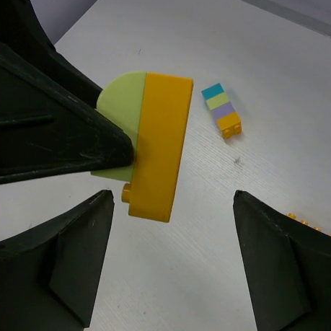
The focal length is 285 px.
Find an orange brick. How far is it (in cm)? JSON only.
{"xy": [158, 147], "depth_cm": 11.7}
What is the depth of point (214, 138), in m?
0.442
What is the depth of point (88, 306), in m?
0.109
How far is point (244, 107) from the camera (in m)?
0.447
